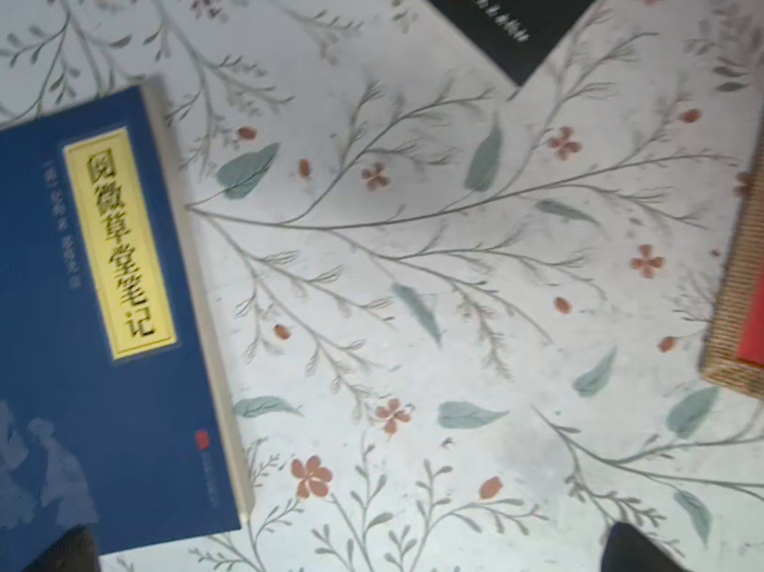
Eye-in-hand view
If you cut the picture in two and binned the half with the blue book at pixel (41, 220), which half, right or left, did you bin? left
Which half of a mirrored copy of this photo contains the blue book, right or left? right
